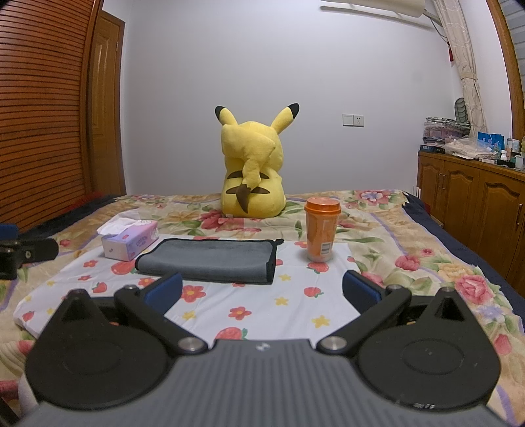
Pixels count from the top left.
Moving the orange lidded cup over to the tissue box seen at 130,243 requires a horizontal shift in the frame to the left.
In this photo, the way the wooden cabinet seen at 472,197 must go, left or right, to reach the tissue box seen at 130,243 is left.
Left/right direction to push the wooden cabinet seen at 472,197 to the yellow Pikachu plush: left.
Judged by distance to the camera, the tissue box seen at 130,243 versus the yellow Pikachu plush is closer.
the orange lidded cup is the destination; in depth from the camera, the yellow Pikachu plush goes closer
